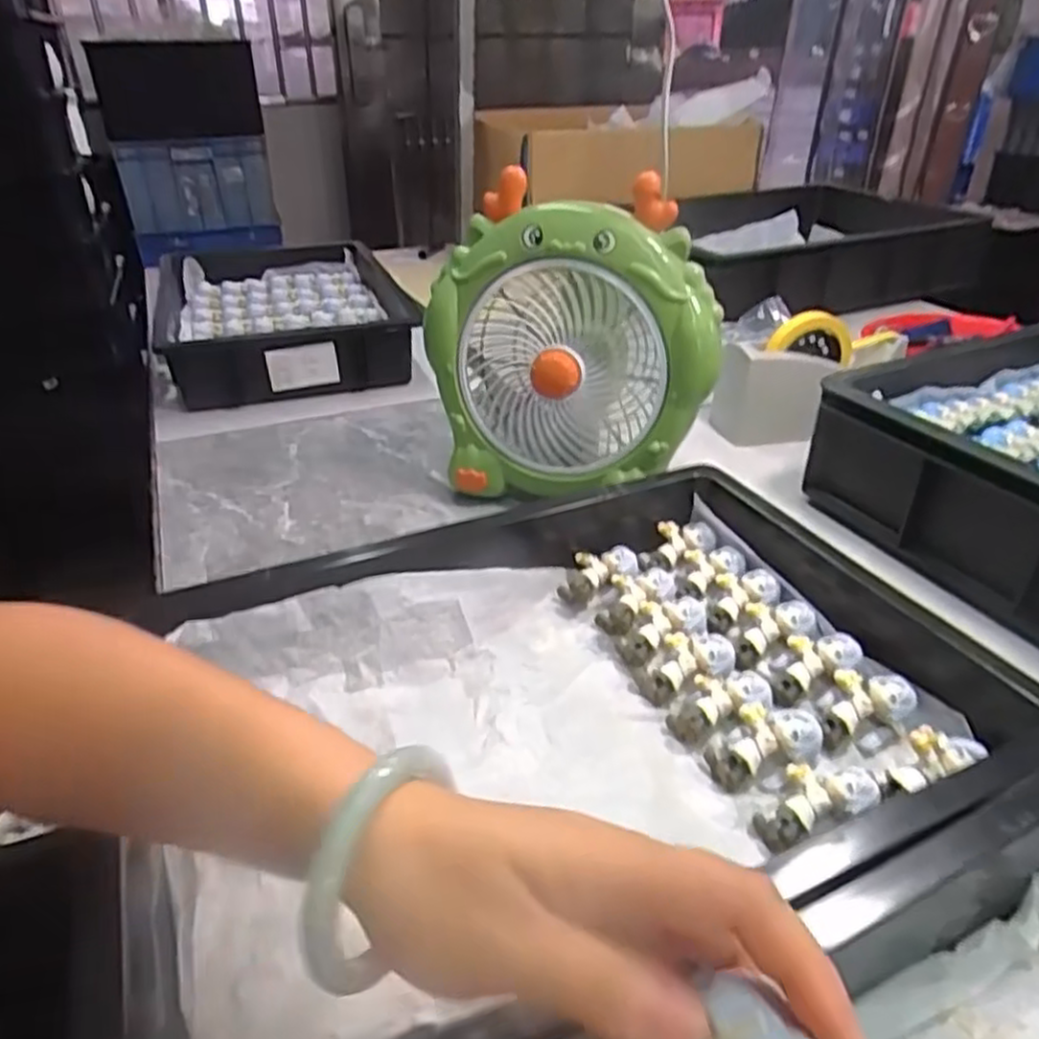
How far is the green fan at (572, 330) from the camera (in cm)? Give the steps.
Edge pixels: (517, 164), (517, 495)
Real span ~ 30.3 cm
Span in pixels = 495 - 164 = 331 px
Focal length ~ 750 px
Distance from the camera = focal length * real span / span in pixels = 750 * 30.3 / 331 = 68.7 cm
